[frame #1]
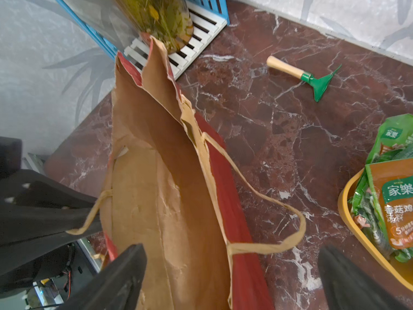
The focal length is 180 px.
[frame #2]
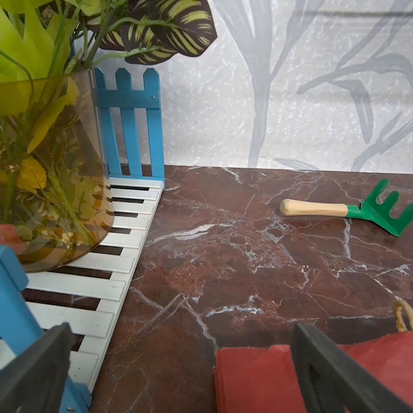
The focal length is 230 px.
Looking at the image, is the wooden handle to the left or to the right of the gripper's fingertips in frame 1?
right

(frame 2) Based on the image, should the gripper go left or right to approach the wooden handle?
right

